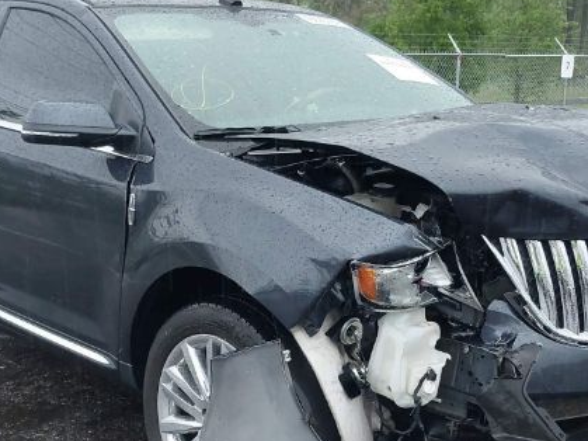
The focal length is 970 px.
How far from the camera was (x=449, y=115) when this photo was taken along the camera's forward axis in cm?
394

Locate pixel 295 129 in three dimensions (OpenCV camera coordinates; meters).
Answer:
(0.00, -0.34, 3.68)

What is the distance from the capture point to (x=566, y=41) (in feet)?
171

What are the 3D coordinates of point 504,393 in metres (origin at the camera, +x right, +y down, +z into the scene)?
(0.59, 0.48, 2.68)

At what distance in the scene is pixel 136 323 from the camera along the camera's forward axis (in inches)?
138

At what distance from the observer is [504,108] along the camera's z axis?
4.06 m

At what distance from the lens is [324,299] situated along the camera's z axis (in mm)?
2790

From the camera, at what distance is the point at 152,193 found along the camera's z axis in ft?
11.1

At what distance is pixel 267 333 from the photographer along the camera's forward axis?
301cm

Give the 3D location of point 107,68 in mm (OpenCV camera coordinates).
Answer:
(-726, -590, 3765)

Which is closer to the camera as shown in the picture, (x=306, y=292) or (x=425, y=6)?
(x=306, y=292)

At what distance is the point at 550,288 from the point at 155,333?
146cm

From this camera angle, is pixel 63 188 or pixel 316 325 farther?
pixel 63 188

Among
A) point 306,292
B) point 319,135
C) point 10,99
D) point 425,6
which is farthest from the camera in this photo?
point 425,6

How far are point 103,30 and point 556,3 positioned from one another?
97.0 ft

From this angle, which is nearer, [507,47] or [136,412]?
[136,412]

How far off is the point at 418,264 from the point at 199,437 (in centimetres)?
93

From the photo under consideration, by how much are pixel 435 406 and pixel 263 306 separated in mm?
601

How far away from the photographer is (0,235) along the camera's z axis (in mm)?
4156

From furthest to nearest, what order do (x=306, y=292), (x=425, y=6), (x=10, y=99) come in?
(x=425, y=6) > (x=10, y=99) > (x=306, y=292)

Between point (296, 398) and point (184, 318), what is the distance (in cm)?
58

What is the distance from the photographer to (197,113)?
360cm

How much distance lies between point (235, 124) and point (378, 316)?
115cm
